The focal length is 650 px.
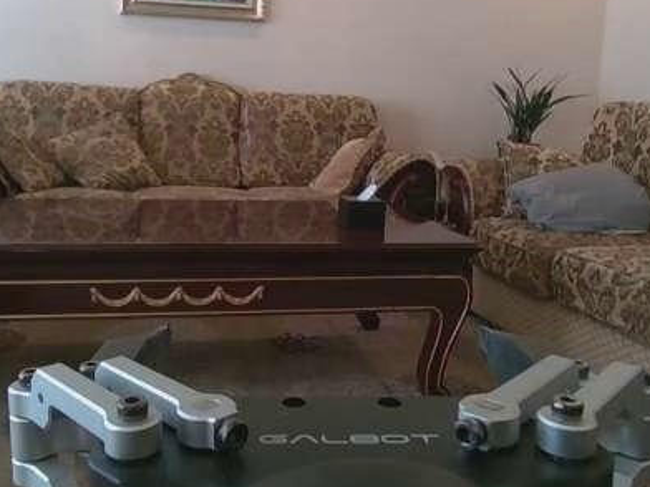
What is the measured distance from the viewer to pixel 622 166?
2.766 metres

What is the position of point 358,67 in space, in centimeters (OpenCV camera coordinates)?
(20.5, -107.3, 388.3)

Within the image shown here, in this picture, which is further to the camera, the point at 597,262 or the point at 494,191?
the point at 494,191

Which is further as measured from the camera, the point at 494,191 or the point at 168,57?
the point at 168,57

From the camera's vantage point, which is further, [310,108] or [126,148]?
[310,108]

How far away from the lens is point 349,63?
3.865 metres

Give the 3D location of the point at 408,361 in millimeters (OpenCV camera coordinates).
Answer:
(295, 418, 2366)

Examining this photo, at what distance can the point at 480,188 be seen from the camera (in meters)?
2.801

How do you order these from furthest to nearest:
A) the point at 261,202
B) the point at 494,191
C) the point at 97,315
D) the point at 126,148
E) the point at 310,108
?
the point at 310,108
the point at 126,148
the point at 494,191
the point at 261,202
the point at 97,315

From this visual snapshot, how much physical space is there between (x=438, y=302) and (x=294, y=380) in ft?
1.846

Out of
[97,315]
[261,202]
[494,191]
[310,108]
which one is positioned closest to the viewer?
[97,315]

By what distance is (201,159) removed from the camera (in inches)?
135.43

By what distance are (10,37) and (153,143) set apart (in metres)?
1.012

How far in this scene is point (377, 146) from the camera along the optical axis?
10.485 ft

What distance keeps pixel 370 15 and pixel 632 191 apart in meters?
1.995

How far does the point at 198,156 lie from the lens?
135.19 inches

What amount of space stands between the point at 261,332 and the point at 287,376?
1.488 ft

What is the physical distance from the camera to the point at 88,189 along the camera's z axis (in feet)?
9.886

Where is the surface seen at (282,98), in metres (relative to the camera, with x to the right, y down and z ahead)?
(-0.235, -0.805, 3.542)

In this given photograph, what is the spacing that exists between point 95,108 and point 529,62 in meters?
2.679

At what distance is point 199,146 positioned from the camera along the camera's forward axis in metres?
3.436

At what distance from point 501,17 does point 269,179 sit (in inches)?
72.78

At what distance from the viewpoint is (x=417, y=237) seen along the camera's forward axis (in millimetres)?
1953
